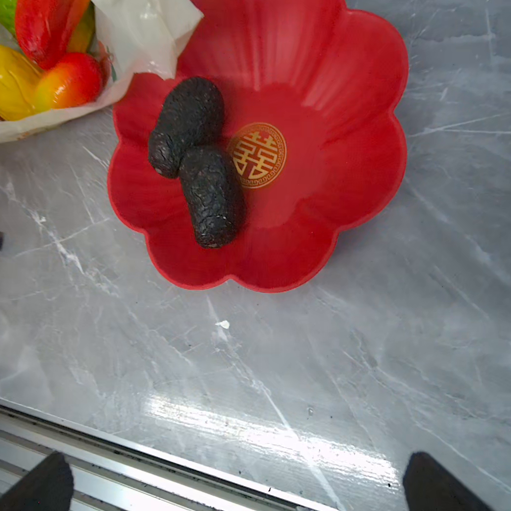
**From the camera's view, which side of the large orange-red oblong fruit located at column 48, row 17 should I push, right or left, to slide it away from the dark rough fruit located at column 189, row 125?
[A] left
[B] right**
B

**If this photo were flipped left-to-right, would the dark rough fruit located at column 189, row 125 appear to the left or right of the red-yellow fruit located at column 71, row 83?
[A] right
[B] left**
B

